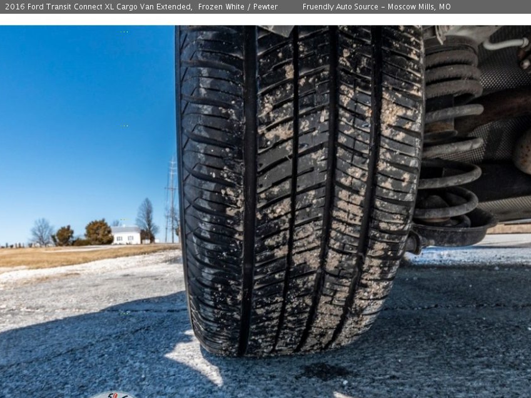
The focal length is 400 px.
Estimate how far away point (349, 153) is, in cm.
38.3
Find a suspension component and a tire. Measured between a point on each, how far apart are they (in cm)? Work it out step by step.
Suspension component: at (444, 147), depth ≈ 51.1 cm
Tire: at (298, 186), depth ≈ 38.5 cm
Gap across the image ≈ 19.7 cm
Depth gap = 51.1 - 38.5 = 12.6 cm
Straight-line distance = sqrt(gap across the image^2 + depth gap^2) = sqrt(19.7^2 + 12.6^2) = 23.4 cm
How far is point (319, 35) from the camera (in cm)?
37.0
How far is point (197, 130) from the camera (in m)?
0.38
